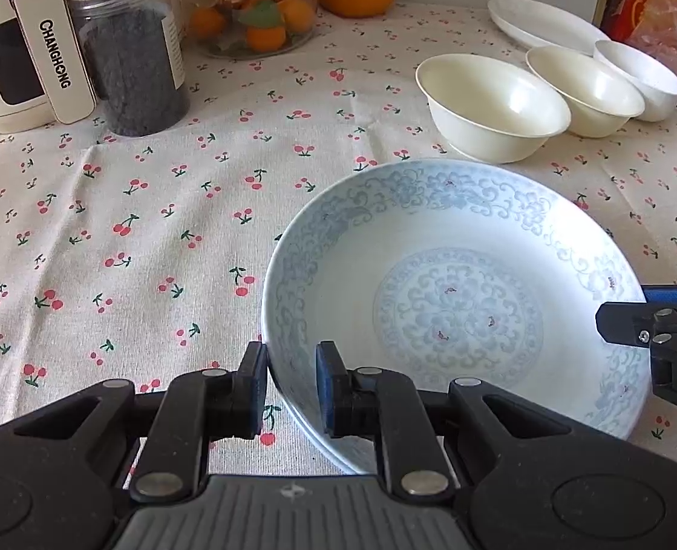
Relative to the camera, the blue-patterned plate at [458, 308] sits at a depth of 20 centimetres.
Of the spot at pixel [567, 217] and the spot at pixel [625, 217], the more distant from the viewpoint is the spot at pixel [625, 217].
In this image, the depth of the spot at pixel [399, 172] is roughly 22 centimetres.
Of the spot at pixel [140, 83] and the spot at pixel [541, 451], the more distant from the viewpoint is the spot at pixel [140, 83].
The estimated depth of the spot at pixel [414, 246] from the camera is 22 centimetres.
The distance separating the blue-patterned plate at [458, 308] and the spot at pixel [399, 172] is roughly 7 centimetres.
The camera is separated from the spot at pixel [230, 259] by 23 centimetres.
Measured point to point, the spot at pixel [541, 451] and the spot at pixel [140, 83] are 31 centimetres apart.
